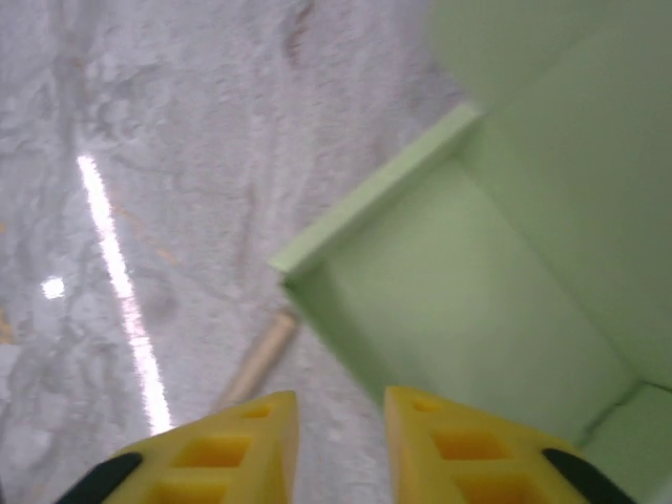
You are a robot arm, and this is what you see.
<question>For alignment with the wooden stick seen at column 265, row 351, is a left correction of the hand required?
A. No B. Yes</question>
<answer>B</answer>
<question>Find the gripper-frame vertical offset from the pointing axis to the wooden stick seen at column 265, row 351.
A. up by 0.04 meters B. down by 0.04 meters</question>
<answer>B</answer>
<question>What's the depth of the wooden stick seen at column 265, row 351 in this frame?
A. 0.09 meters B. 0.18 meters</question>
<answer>B</answer>
